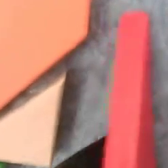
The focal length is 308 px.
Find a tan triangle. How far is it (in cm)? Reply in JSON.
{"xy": [21, 127], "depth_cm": 10.1}
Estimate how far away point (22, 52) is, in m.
0.09
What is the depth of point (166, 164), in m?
0.12
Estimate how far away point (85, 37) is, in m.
0.09
